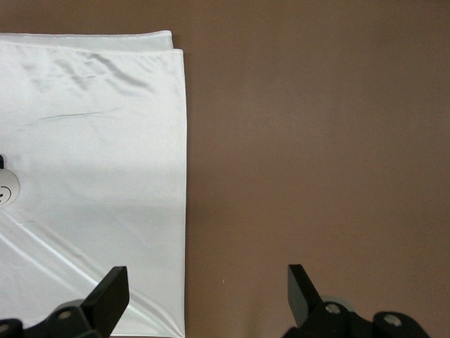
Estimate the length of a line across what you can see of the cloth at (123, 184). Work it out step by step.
Physical size ≈ 37.5 cm
Opposite edges: (20, 184), (185, 184)
Size in pixels = 185 − 20 = 165 px
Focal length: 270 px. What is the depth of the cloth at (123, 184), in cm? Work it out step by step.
Distance from the camera = focal length × physical size ÷ size in pixels = 270 × 37.5 ÷ 165 = 61.4 cm
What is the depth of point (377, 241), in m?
0.649
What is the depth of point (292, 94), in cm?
60.4
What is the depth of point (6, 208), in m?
0.619
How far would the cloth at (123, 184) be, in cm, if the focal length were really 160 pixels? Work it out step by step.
Distance from the camera = focal length × physical size ÷ size in pixels = 160 × 37.5 ÷ 165 = 36.4 cm
